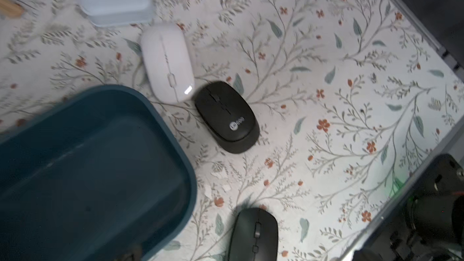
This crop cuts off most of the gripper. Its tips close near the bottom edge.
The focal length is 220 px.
For the shallow teal plastic storage box near x=62, y=193 versus the black oval mouse near x=252, y=245, the item nearer the tool tip is the black oval mouse.
